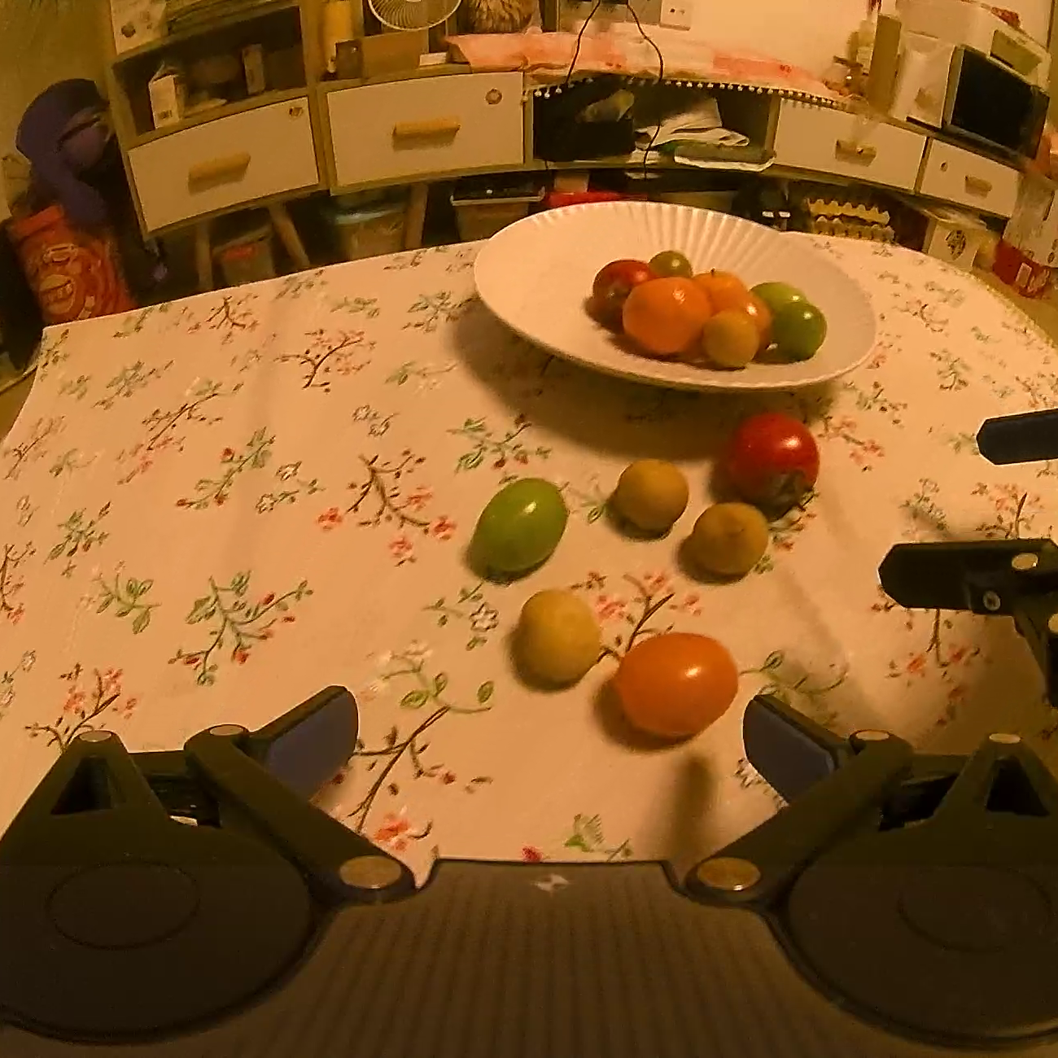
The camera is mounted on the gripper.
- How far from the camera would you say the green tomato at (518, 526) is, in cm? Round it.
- It's roughly 20 cm from the lens.
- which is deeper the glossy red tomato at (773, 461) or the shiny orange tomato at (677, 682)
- Farther: the glossy red tomato
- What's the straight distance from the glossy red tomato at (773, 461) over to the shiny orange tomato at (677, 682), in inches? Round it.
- approx 4 in
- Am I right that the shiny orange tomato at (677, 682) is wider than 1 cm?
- Yes.
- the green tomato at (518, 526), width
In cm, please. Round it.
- Just about 3 cm.
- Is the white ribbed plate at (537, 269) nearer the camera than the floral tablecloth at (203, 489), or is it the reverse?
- The floral tablecloth.
